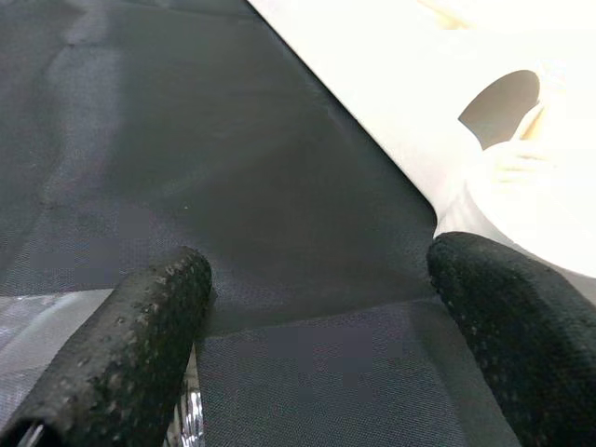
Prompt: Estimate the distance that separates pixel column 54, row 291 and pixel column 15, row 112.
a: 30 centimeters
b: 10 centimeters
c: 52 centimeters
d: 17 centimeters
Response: b

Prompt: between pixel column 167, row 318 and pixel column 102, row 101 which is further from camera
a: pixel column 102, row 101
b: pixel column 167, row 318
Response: a

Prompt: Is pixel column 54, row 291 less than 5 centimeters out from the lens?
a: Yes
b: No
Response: b

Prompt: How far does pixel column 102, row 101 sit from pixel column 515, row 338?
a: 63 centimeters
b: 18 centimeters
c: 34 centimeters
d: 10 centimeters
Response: b

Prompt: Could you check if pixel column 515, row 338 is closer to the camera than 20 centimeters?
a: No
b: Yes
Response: b

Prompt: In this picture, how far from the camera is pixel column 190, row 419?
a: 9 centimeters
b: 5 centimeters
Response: a

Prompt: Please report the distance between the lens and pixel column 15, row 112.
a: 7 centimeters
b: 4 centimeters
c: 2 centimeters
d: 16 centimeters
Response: d

